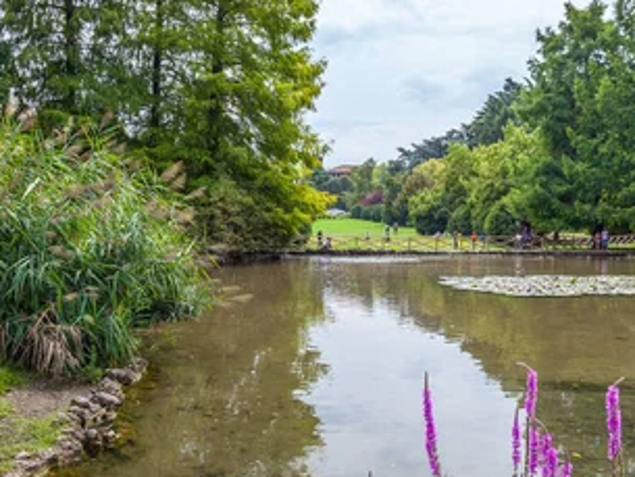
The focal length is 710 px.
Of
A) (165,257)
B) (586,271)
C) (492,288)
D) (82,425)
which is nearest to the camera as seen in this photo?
(82,425)

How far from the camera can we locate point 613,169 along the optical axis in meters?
30.7

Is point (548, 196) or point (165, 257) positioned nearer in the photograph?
point (165, 257)

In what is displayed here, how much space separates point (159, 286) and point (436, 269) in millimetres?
17290

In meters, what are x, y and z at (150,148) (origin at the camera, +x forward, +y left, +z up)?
(22.57, 5.25, 2.82)

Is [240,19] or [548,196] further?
[548,196]

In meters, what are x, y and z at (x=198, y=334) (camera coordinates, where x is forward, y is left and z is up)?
(10.81, 1.80, -1.46)

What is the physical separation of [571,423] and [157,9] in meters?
21.1

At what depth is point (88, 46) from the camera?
22.8m

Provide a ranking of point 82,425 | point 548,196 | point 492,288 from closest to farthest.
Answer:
point 82,425 < point 492,288 < point 548,196

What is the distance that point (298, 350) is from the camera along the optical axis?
979cm

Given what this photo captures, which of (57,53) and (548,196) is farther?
(548,196)

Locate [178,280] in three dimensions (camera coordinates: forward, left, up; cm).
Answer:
(805, 157, -47)

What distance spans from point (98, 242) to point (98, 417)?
1.97 m

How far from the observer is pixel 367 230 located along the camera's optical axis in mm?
55428

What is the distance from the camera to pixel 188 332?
35.9 feet

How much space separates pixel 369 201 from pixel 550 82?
41112 millimetres

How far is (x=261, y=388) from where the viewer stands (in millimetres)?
7593

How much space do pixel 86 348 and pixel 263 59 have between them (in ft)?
58.1

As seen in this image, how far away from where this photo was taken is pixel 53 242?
23.6 ft

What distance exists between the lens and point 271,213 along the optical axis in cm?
2401

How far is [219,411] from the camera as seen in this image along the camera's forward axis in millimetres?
6671

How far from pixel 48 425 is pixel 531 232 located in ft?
111
